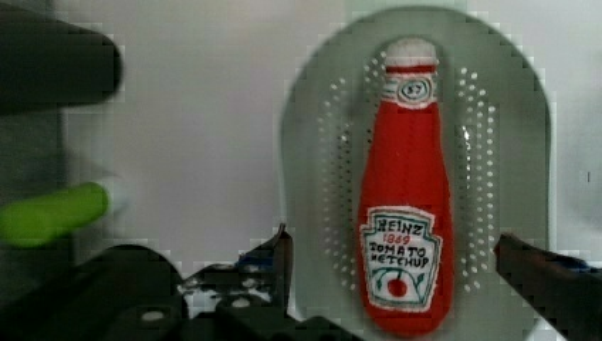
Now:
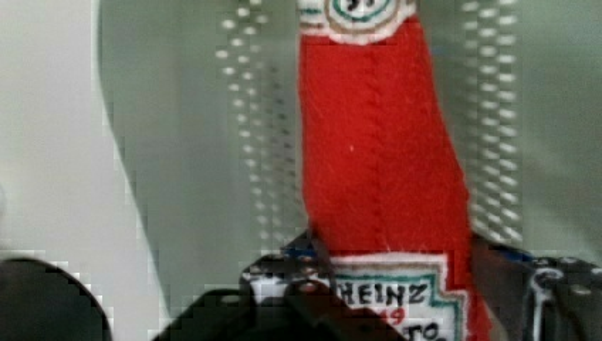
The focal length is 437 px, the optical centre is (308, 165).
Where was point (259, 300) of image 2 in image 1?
on the gripper
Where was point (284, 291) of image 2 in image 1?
on the gripper
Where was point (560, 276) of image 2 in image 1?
on the gripper
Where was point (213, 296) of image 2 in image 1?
on the gripper
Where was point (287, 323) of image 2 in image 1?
on the gripper
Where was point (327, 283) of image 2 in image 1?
on the gripper
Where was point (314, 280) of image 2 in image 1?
on the gripper
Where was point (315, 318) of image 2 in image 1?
on the gripper
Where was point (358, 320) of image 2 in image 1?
on the gripper
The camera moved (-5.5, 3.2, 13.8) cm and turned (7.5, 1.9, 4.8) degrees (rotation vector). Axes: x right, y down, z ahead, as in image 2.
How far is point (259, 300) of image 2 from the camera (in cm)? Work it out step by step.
In image 1: it moves with the camera, so can't triangulate
Estimated depth ≈ 11.2 cm
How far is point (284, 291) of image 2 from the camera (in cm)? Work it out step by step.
In image 1: it moves with the camera, so can't triangulate
Estimated depth ≈ 11.0 cm
